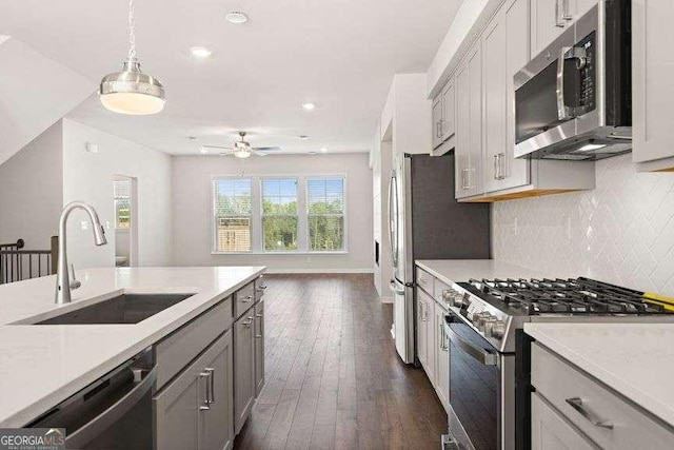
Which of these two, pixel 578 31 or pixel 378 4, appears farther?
pixel 378 4

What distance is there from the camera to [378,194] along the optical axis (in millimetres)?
7141

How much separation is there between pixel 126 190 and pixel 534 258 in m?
8.97

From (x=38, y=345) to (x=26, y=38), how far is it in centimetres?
367

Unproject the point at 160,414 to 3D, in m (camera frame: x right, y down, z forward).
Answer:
(-0.53, 0.57, 1.40)

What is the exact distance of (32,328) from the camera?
1411mm

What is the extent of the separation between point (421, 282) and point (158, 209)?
26.3 ft

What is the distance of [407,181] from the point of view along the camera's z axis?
3799mm

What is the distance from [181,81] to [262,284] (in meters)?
3.00

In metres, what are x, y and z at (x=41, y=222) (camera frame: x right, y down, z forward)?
(-4.30, -0.03, 6.81)

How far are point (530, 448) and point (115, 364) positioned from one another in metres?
1.32

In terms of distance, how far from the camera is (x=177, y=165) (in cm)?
1087

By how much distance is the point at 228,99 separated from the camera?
5.85 meters

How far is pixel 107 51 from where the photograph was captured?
163 inches

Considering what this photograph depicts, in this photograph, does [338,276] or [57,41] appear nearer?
[57,41]

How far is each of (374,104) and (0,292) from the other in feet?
15.9

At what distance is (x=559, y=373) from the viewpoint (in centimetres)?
130

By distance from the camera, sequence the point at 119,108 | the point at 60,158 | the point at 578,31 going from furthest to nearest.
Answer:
the point at 60,158, the point at 119,108, the point at 578,31

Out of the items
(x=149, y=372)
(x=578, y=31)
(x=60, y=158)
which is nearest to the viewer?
(x=149, y=372)

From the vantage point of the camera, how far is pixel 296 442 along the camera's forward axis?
2.60 m

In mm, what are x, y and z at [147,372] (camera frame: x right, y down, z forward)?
(-532, 415, 1317)

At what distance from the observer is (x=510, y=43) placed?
96.3 inches

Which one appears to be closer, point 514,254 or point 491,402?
point 491,402
